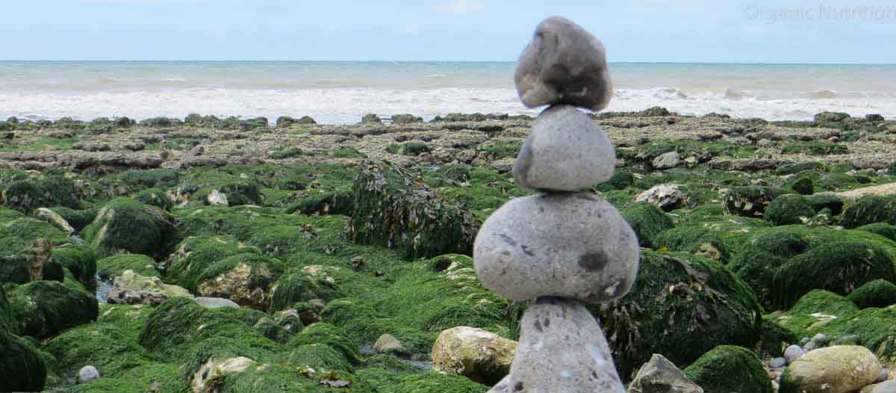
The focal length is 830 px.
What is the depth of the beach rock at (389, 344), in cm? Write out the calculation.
Edges: (373, 347), (405, 347)
Real span ≈ 30.0 cm
Apparent span = 405 - 373 = 32 px
Depth = focal length * real span / apparent span = 830 * 30.0 / 32 = 778.1 cm
